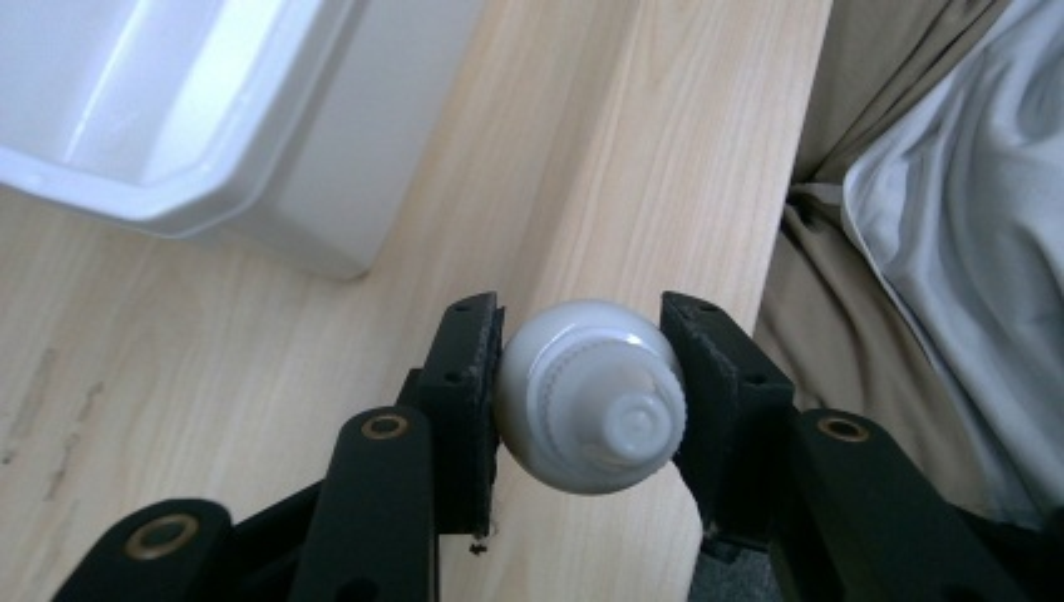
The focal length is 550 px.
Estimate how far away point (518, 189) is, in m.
0.242
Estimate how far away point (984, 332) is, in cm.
29.6
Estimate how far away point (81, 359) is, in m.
0.236
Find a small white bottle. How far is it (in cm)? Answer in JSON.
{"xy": [590, 392], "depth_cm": 7.8}
